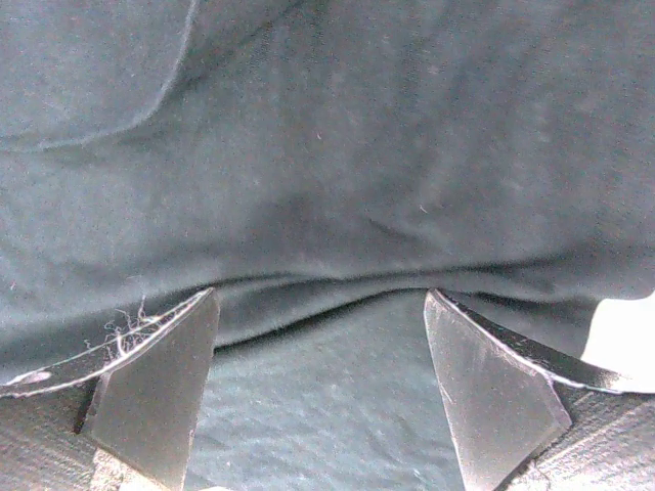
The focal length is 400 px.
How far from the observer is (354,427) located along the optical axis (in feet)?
0.664

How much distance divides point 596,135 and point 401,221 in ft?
0.231

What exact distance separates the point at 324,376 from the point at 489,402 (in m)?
0.111

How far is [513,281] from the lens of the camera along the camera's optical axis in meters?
0.154

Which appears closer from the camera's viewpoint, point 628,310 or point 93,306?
point 628,310

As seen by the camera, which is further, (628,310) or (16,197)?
(16,197)

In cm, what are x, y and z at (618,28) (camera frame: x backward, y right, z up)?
(-12.0, 8.8, 6.6)

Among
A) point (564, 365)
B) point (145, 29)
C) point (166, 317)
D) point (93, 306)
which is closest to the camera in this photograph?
point (564, 365)

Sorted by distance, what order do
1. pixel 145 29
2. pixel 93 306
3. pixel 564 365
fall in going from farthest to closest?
pixel 93 306, pixel 145 29, pixel 564 365

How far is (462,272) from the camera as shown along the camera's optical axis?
15.7cm

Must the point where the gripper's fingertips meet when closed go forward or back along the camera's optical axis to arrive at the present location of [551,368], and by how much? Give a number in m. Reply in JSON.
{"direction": "back", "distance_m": 0.071}

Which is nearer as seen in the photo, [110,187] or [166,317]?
[166,317]

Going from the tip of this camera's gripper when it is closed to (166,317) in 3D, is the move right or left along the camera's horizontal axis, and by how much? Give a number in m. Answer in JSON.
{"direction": "left", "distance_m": 0.044}

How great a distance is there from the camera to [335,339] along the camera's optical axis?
182mm

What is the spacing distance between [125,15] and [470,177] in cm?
13.4

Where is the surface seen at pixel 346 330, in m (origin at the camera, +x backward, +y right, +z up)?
(-0.179, 0.009, -0.038)

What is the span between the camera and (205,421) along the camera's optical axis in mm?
218

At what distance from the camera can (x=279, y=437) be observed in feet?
0.706

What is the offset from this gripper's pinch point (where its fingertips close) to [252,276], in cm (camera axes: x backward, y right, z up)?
(-2.3, -3.0, 0.8)

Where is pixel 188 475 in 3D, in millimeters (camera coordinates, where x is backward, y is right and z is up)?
(-241, -83, -139)

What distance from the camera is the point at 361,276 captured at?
164 mm

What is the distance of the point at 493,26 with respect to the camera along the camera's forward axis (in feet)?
0.408

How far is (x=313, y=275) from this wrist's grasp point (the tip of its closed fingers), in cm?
2.1

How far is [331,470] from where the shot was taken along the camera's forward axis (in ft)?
0.718

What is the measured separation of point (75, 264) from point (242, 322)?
0.083 metres

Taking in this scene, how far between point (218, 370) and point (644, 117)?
7.95 inches

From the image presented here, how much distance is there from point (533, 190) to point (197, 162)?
0.127 m
